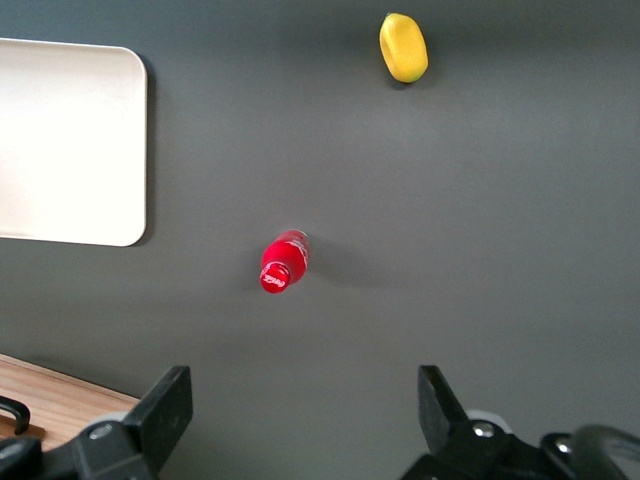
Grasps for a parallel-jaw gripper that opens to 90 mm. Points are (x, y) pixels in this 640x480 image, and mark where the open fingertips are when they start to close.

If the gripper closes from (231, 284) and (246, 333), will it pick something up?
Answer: No

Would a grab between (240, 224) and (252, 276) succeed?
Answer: No

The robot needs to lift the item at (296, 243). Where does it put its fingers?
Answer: [[249, 274], [308, 260]]

